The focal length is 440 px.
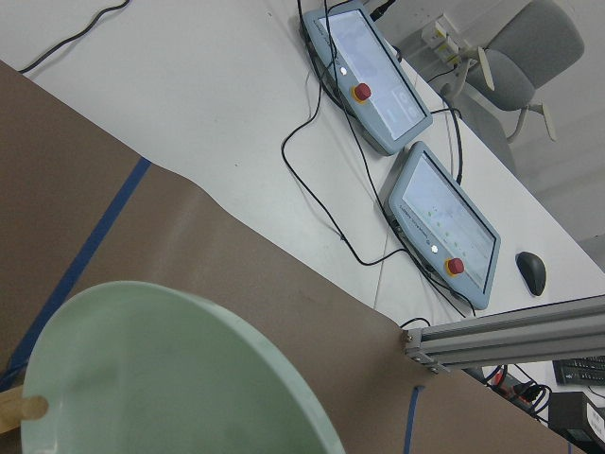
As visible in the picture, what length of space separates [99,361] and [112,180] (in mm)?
206

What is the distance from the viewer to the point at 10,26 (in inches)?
18.20

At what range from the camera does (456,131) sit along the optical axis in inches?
41.06

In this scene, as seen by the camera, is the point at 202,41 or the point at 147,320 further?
the point at 202,41

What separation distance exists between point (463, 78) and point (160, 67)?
1519 mm

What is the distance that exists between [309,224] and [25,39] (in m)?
0.409

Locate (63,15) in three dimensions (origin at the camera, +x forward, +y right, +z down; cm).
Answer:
(50.6, -27.7, -24.8)

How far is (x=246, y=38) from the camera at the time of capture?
27.21 inches

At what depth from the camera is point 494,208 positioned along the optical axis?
1.052m

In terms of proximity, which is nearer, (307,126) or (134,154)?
(134,154)

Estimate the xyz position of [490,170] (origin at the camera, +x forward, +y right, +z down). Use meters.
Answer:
(1.107, 0.471, -0.148)

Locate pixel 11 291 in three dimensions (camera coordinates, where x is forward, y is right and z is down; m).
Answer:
(0.305, -0.203, 0.043)

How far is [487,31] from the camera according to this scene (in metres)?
2.120

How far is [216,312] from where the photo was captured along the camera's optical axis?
162mm

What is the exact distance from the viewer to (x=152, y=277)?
0.371m

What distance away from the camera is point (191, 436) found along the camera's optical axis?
0.189 metres

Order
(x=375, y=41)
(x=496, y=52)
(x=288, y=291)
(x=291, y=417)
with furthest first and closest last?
1. (x=496, y=52)
2. (x=375, y=41)
3. (x=288, y=291)
4. (x=291, y=417)

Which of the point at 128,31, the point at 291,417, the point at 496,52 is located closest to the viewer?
the point at 291,417

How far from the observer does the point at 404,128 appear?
84.9 cm

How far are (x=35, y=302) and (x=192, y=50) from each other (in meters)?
0.428

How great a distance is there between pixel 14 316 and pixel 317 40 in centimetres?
63.9

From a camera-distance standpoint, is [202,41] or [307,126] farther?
[307,126]

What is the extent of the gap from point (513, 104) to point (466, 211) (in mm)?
1379
